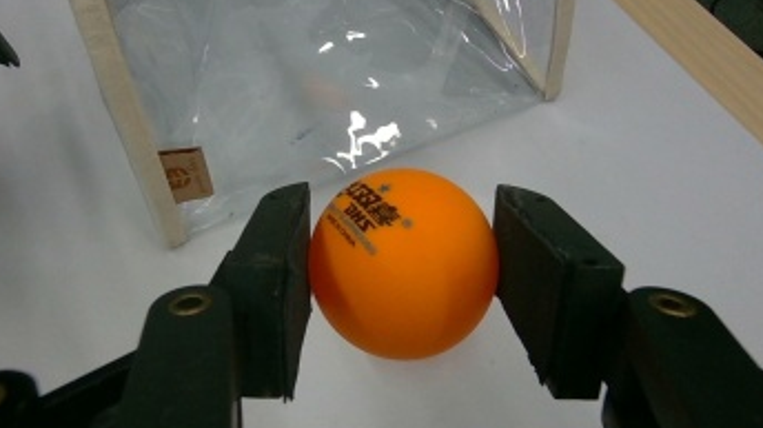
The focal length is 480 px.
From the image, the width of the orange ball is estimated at 3 cm.
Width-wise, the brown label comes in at 2 cm.
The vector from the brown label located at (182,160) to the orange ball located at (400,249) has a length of 16 cm.
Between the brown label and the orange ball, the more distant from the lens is the brown label.
